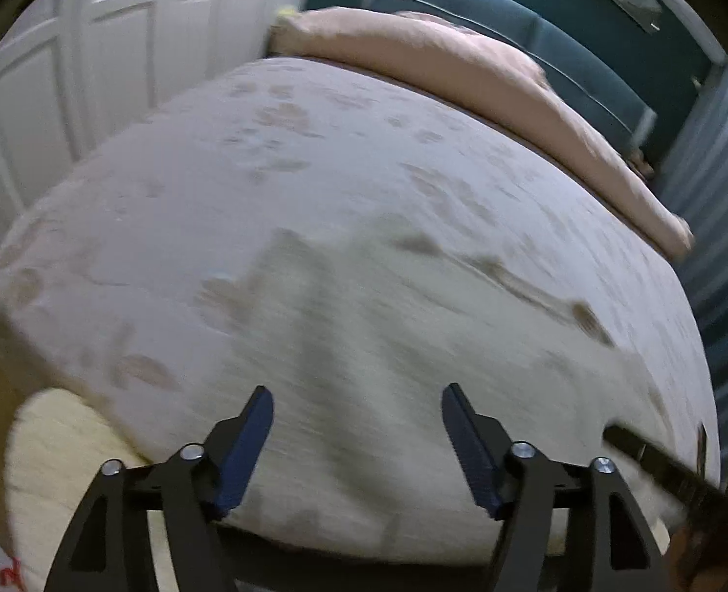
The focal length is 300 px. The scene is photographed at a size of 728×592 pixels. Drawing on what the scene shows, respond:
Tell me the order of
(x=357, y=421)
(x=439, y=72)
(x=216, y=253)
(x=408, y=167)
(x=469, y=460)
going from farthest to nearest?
(x=439, y=72), (x=408, y=167), (x=216, y=253), (x=357, y=421), (x=469, y=460)

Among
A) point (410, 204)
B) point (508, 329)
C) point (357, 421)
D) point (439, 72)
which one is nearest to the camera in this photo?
point (357, 421)

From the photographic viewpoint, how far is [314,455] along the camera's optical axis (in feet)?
0.533

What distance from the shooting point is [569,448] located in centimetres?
20.5

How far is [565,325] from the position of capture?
0.965 ft

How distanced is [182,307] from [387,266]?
170mm

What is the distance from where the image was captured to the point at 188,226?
0.734ft

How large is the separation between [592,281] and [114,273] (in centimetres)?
59.6

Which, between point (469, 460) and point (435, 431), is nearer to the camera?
point (469, 460)

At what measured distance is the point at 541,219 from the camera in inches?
16.73

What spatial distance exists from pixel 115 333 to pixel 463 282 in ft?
0.981

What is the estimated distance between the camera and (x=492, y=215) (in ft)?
1.234

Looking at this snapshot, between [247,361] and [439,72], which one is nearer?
[247,361]

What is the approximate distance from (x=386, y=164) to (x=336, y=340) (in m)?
0.262

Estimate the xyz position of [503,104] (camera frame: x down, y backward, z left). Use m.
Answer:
(-0.529, -0.644, -0.383)

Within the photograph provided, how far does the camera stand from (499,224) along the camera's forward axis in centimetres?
36.9

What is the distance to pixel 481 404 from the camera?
0.695 ft

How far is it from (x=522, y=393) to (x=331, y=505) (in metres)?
0.182

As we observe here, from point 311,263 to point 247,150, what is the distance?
0.184 m

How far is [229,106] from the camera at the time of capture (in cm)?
36.2

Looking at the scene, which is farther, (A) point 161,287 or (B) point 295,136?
(B) point 295,136

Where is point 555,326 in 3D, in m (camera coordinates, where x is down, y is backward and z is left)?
(0.031, -0.289, -0.214)

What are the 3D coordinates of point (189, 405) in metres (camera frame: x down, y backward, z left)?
(0.066, -0.154, 0.107)
